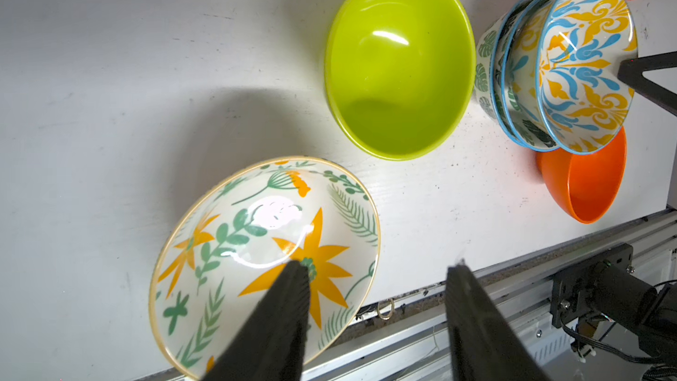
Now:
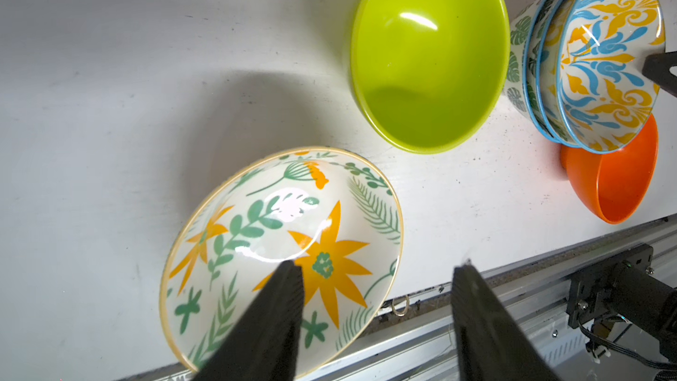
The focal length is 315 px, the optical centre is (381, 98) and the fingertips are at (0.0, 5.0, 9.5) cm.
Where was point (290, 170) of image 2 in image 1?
[273, 180]
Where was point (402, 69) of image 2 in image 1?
[378, 82]
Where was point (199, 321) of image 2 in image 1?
[186, 324]
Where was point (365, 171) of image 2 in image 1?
[342, 178]
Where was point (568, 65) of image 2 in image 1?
[548, 71]
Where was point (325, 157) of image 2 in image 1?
[304, 165]
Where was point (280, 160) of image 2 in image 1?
[262, 170]
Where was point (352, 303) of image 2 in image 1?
[333, 304]
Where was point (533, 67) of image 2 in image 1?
[499, 78]
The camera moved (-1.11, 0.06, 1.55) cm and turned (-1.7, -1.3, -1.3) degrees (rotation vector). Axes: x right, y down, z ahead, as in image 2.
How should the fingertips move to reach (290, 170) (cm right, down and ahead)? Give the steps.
Same point in image 1: (273, 180)
Lens distortion: small
With the camera's turn undone = (273, 180) rotated by (1.7, 1.3, 1.3) degrees = (280, 167)
Shift in x = 280 − 290 = -10 px
Pixels from centre = 280 − 381 = -101 px
Depth = (focal length × move right − pixels from centre × move ahead) / shift = (315 × (-1.11) − (-101) × 1.55) / (-10) = (-349.65 − (-156.55)) / (-10) = -193.1 / (-10) = 19.3 cm
Right of the camera ≈ -5.6 cm
Down from the camera ≈ 4.1 cm
From the fingertips = (right, down, depth) − fingertips = (-5.6, 4.1, 19.3) − (0.0, 5.0, 9.5) = (-5.6, -0.9, 9.8) cm
If I closed now, would that point be between the fingertips? no
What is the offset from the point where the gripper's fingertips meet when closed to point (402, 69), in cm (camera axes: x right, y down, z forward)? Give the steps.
Same point in image 1: (378, 82)
Lens distortion: small
With the camera's turn undone = (378, 82) rotated by (1.7, 1.3, 1.3) degrees = (386, 73)
Shift in x = 386 − 402 = -16 px
Pixels from centre = 386 − 381 = 5 px
Depth = (focal length × move right − pixels from centre × move ahead) / shift = (315 × (-1.11) − 5 × 1.55) / (-16) = (-349.65 − 7.75) / (-16) = -357.4 / (-16) = 22.3 cm
Right of the camera = (x − centre x) × depth / focal length = (402 − 381) × 22.3 / 315 = 1.5 cm
Down from the camera = (y − centre y) × depth / focal length = (69 − 98) × 22.3 / 315 = -2.1 cm
From the fingertips = (right, down, depth) − fingertips = (1.5, -2.1, 22.3) − (0.0, 5.0, 9.5) = (1.5, -7.1, 12.8) cm
If I closed now, would that point be between the fingertips? no
